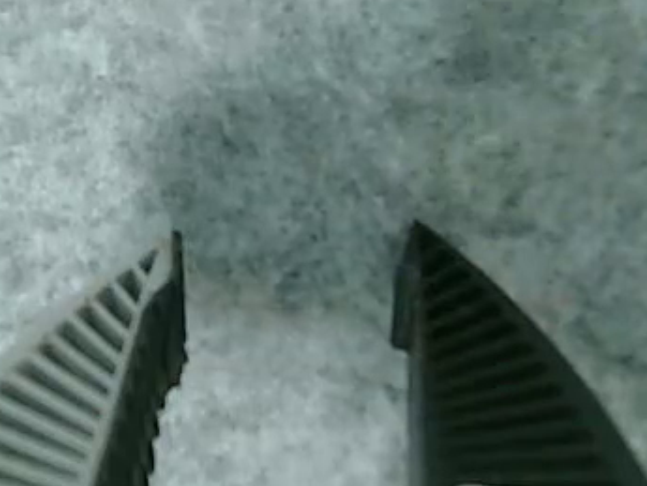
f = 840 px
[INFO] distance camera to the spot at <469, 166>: 12 cm
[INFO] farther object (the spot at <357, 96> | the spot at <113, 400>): the spot at <357, 96>
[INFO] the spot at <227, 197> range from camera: 12 cm
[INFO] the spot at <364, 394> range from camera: 13 cm
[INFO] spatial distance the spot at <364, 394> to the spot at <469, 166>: 4 cm
